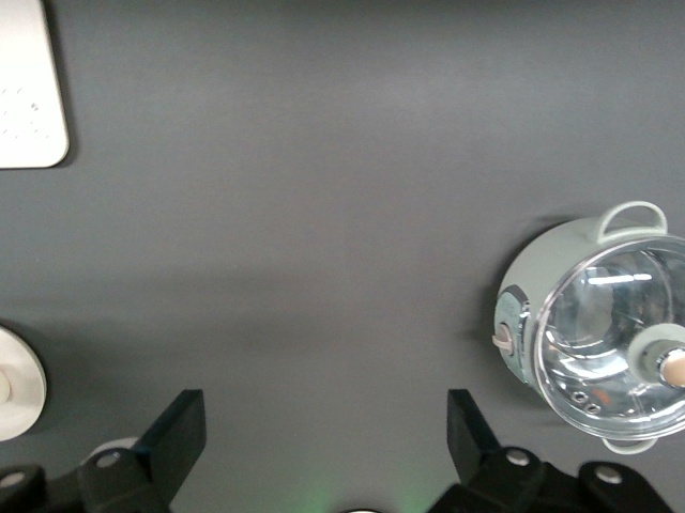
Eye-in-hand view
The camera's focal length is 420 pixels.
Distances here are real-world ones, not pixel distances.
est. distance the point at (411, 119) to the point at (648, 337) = 36.0 cm.
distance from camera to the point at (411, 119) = 52.5 cm.
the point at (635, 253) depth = 50.5 cm.
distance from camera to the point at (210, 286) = 58.5 cm.
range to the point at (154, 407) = 63.4 cm.
